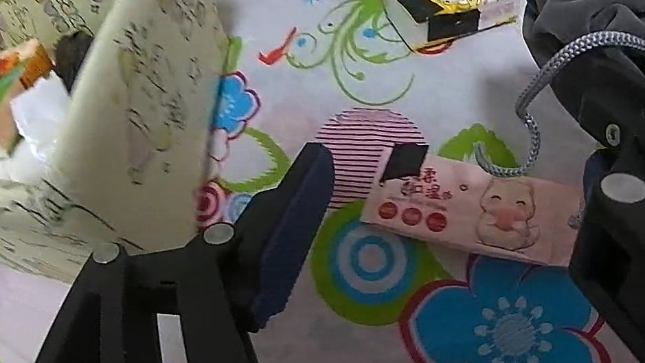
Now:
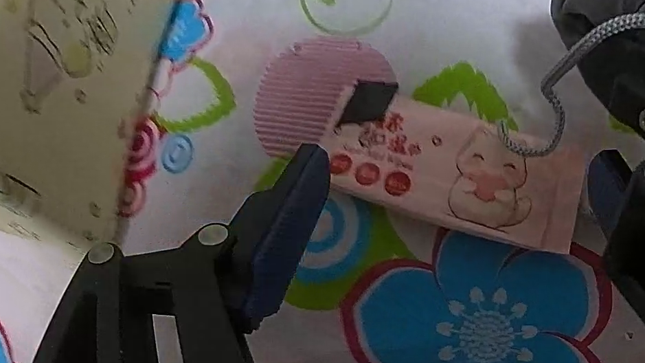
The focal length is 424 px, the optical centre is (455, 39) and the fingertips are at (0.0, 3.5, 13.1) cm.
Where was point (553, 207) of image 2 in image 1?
[557, 232]
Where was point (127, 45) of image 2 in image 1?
[193, 120]
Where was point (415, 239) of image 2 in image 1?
[452, 264]
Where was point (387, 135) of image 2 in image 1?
[423, 186]
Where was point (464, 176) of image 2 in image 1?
[486, 212]
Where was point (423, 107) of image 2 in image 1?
[449, 161]
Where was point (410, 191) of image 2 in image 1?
[446, 227]
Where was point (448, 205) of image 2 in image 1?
[476, 235]
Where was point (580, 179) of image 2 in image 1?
[576, 207]
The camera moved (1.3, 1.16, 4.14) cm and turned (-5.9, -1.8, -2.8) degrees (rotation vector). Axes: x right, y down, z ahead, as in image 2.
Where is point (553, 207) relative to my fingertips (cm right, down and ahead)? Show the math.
Match in image 1: (557, 232)
Lens distortion: too large to triangulate
Depth by eye ≈ 13.1 cm
Right of the camera ≈ 3.3 cm
Down from the camera ≈ 5.6 cm
From the fingertips = (right, down, depth) - fingertips = (3.3, 5.6, 13.1) - (0.0, 3.5, 13.1) = (3.3, 2.1, 0.0) cm
If I closed now, would that point be between the fingertips? no
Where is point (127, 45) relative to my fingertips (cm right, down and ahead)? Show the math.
Match in image 1: (193, 120)
Lens distortion: too large to triangulate
Depth by eye ≈ 12.9 cm
Right of the camera ≈ -12.8 cm
Down from the camera ≈ 0.2 cm
From the fingertips = (right, down, depth) - fingertips = (-12.8, 0.2, 12.9) - (0.0, 3.5, 13.1) = (-12.8, -3.3, -0.2) cm
If I closed now, would that point be between the fingertips? no
